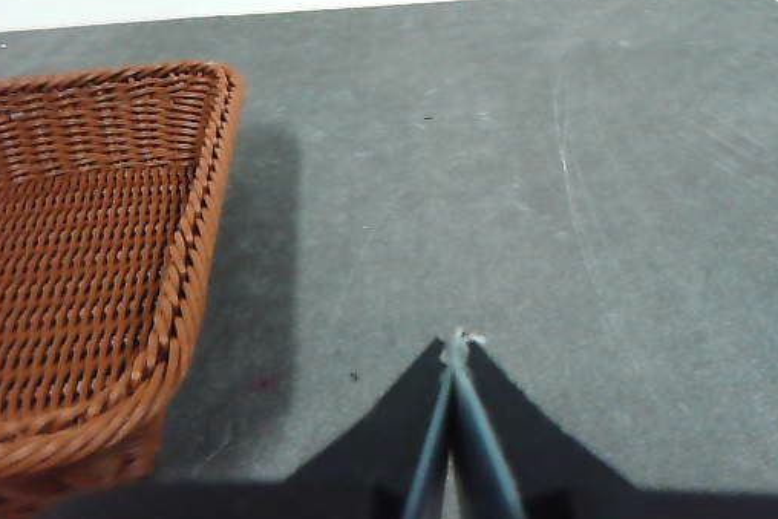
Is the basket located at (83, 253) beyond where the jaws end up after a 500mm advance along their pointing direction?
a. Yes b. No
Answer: b
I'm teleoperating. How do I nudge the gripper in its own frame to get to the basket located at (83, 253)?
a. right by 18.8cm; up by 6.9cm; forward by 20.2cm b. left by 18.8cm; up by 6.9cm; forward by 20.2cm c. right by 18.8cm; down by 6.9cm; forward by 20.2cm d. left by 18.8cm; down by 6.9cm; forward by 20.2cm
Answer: d
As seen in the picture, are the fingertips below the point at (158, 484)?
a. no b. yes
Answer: a
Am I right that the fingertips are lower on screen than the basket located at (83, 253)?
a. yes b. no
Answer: a
